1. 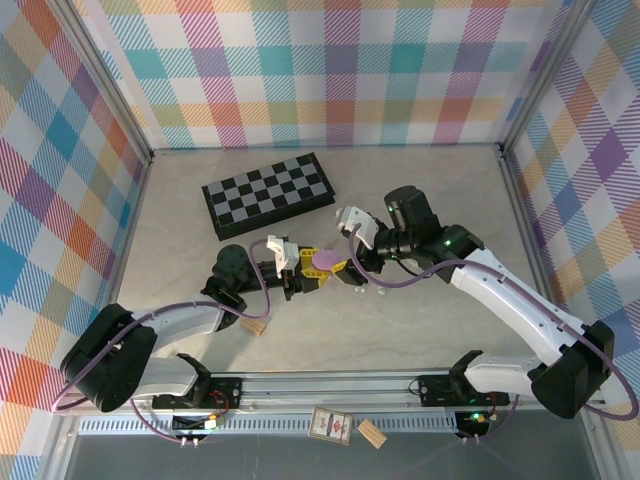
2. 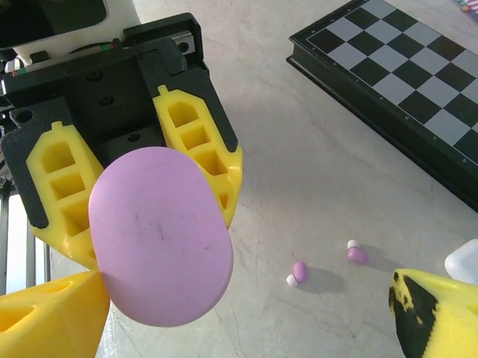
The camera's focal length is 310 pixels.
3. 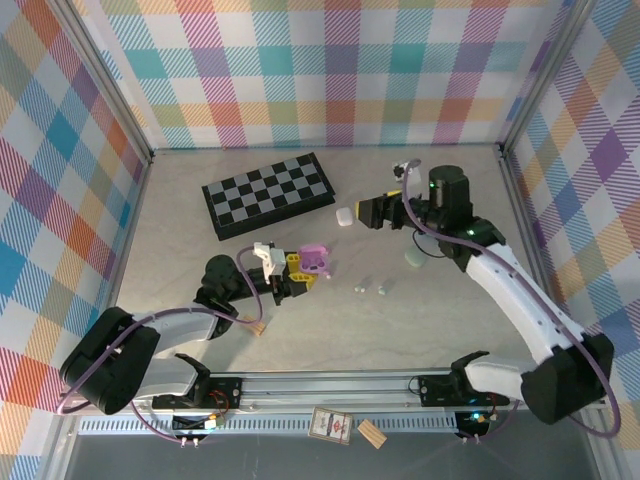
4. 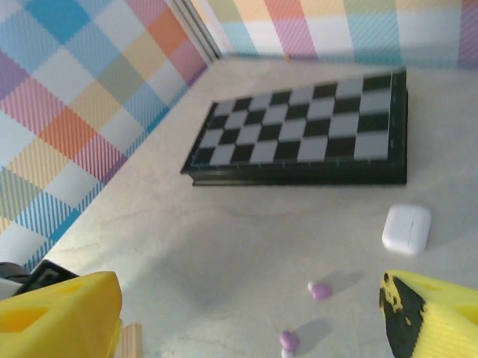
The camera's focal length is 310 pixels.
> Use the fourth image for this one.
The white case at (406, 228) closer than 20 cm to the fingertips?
no
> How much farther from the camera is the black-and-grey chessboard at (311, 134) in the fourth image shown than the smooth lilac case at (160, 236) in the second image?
37.0 cm
